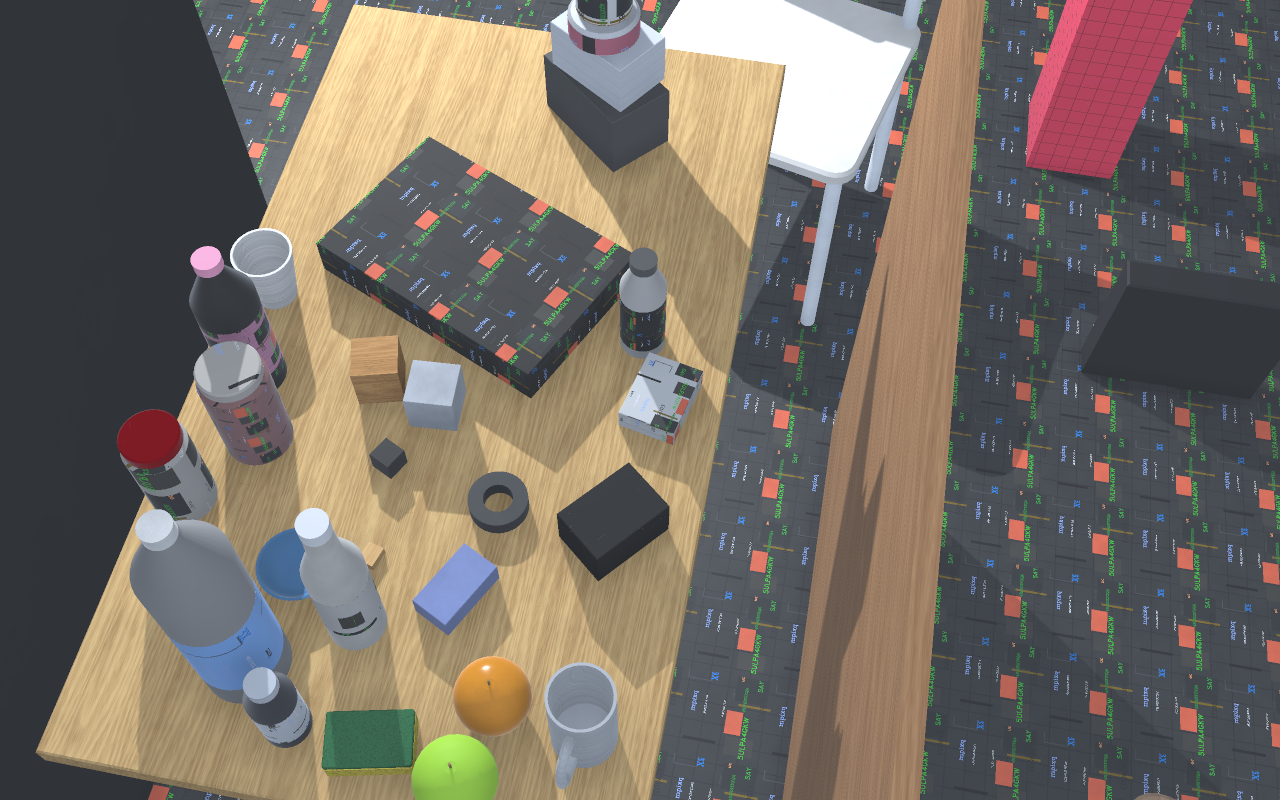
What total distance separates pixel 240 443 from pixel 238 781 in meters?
0.347

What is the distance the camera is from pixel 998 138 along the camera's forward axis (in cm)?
295.6

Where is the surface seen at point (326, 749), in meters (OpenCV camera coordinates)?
(-0.297, 0.331, 1.280)

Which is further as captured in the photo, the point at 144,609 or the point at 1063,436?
the point at 1063,436

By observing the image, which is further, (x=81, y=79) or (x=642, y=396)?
(x=81, y=79)

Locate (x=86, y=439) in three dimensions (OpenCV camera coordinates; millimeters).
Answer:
(-743, 53, 1812)

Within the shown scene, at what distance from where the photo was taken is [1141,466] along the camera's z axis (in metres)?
2.536

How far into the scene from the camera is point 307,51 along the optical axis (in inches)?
121.30

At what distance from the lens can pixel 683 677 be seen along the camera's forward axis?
2319 mm

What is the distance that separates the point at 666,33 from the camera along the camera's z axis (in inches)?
97.40

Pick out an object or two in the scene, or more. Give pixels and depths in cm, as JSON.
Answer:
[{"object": "jar", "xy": [243, 402], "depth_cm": 136.3}, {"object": "bottle", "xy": [339, 583], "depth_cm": 123.7}]

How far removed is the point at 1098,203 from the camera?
2.863 meters

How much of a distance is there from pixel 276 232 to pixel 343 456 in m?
0.275

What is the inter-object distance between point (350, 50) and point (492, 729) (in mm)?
965

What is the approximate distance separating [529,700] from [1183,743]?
143.6 cm

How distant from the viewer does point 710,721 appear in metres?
2.279

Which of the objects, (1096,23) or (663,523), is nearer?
(663,523)

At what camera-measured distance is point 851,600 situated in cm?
153.6
